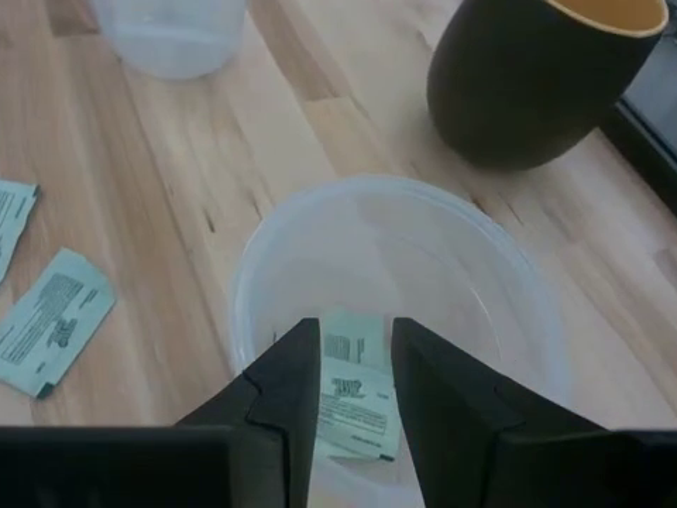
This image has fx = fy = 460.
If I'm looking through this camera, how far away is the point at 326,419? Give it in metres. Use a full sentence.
The camera is separated from the point at 326,419 by 0.195 m.

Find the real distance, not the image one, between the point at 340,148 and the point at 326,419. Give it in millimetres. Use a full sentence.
The straight-line distance between the point at 340,148 and the point at 326,419 is 164 mm.

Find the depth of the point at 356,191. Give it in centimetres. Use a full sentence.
The distance between the lens and the point at 356,191 is 15.9 cm.

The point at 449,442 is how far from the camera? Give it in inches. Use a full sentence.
The range from the camera to the point at 449,442 is 2.9 in.

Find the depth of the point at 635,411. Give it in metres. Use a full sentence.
The point at 635,411 has a depth from the camera of 0.244 m.

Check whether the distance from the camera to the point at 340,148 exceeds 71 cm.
No

